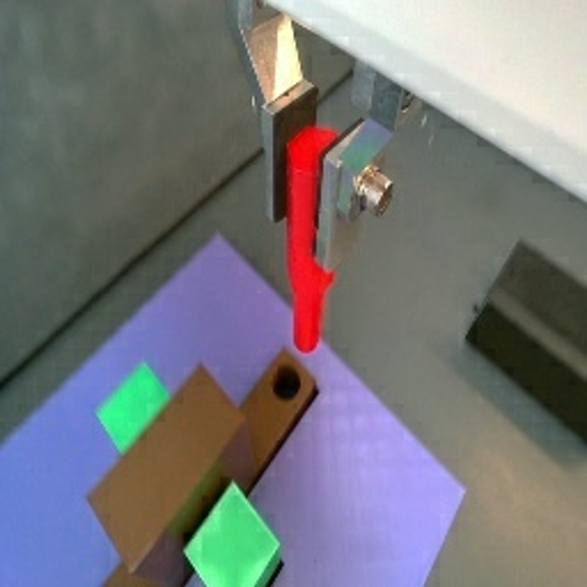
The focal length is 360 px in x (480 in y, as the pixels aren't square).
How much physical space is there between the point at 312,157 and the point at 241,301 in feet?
0.515

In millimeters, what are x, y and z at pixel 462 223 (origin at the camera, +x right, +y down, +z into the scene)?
(192, -59, 390)

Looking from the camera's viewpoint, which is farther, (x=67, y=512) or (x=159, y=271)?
(x=159, y=271)

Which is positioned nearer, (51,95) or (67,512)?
(67,512)

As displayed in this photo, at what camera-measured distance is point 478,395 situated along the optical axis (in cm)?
30.4

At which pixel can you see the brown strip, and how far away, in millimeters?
(198,471), 146 millimeters

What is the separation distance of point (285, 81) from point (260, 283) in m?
0.163

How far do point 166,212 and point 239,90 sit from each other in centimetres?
13.7

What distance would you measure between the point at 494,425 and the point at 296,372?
0.177m

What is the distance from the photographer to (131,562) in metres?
0.130

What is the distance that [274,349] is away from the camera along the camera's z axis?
0.258 m

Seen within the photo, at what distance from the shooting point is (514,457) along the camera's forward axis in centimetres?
28.2

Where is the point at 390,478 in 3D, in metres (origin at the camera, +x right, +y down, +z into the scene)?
(0.065, 0.085, 0.222)

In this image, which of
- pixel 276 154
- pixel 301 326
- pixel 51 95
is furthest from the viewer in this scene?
pixel 51 95

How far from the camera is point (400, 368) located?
12.36 inches

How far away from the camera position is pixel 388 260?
36.6 cm

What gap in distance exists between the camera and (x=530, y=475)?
276 mm

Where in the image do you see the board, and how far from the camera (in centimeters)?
(379, 471), 22.3 centimeters

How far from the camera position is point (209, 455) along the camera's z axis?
0.489 ft
